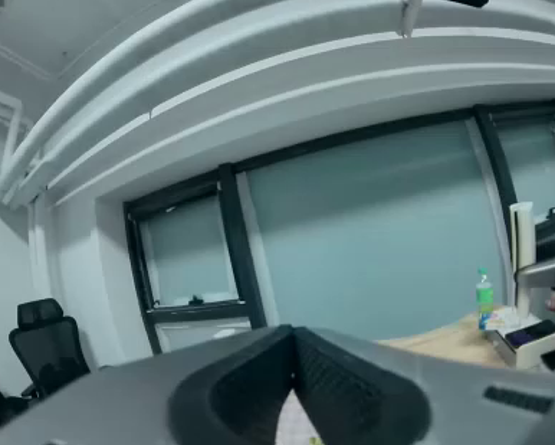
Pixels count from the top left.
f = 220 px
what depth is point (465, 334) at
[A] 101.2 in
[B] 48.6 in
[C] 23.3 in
[C]
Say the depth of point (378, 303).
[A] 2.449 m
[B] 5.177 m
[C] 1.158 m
[C]
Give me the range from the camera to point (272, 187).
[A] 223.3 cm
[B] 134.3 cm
[B]
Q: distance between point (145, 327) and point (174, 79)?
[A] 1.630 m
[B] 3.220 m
[A]
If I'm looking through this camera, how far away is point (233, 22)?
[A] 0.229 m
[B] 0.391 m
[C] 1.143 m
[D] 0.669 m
[D]
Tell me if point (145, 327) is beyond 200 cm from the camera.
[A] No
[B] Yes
[A]
